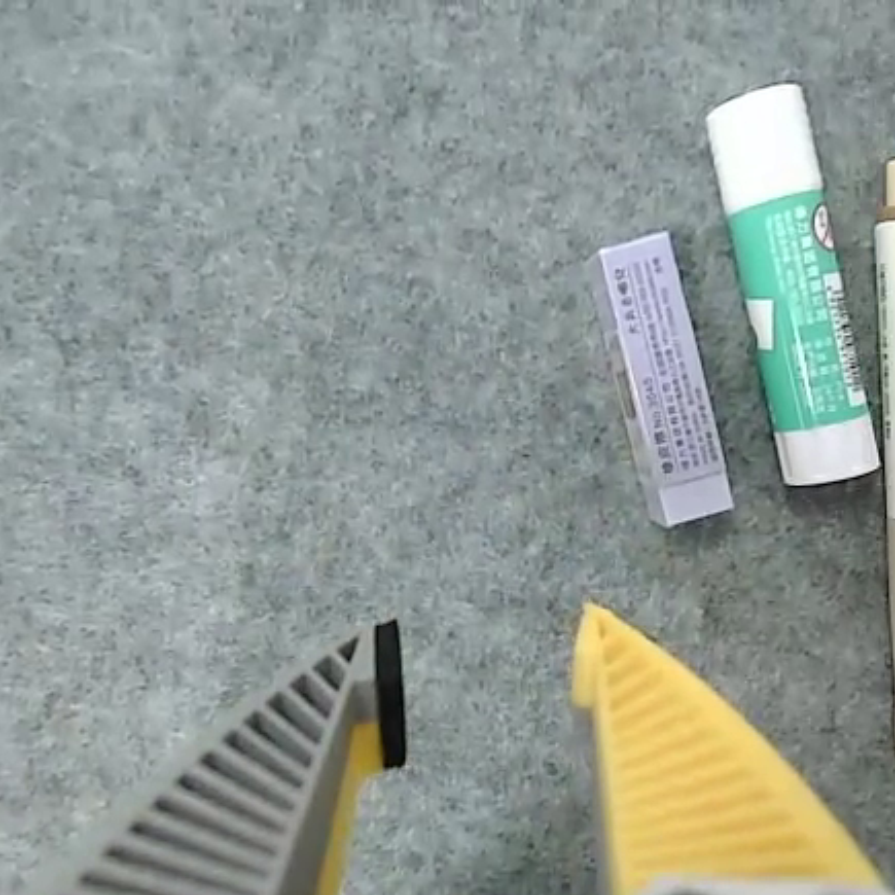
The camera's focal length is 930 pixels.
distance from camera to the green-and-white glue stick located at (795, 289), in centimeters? 18.8 centimeters
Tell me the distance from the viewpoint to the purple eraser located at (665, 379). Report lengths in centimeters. 19.1 centimeters
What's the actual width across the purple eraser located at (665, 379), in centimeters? 1.7 centimeters
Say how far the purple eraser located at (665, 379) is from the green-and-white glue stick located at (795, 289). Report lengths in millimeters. 31 millimeters
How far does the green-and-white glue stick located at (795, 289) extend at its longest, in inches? 3.1 inches
